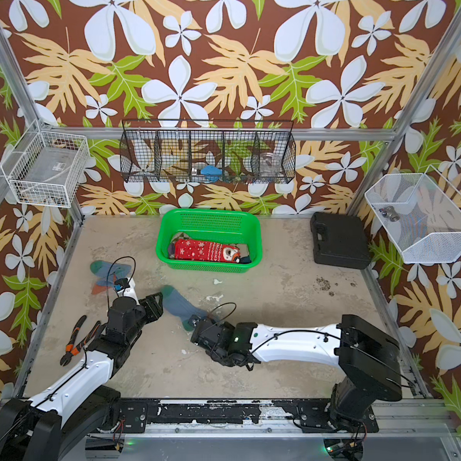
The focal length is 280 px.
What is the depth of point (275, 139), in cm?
95.5
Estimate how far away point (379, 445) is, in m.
0.726
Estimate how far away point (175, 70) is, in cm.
80.9
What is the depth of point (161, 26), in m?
0.731
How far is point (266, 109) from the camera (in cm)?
90.3
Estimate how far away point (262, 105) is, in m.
0.889
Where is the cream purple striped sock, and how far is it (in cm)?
(244, 258), 105.4 cm
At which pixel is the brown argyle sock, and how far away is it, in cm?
(181, 235), 111.4 cm
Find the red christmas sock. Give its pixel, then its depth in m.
(183, 249), 1.060 m
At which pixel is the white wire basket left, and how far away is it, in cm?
(44, 169), 86.2 cm
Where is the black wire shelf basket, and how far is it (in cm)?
(167, 150), 99.7 cm
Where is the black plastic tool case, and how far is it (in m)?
(340, 240), 1.098 m
